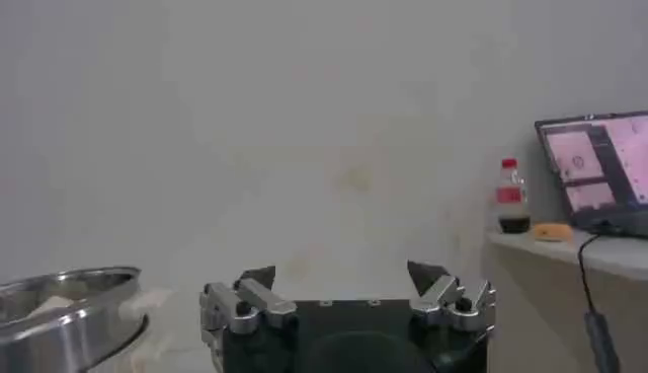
From this vantage point, how far off is the spot at (476, 249)?
A: 31 inches B: 20 inches
A: 31 inches
Estimate depth: the spot at (589, 205).
A: 21 inches B: 10 inches C: 14 inches D: 29 inches
D: 29 inches
Which object has the greater depth, the spot at (92, 102) or the spot at (436, 48)?
A: the spot at (436, 48) B: the spot at (92, 102)
A: the spot at (436, 48)
Estimate how far from the lens the spot at (345, 84) is.
A: 29 inches B: 41 inches C: 21 inches
A: 29 inches
Estimate depth: the spot at (278, 107).
A: 52 inches B: 28 inches C: 98 inches
B: 28 inches
The spot at (284, 229) — depth?
A: 15 inches B: 28 inches
B: 28 inches
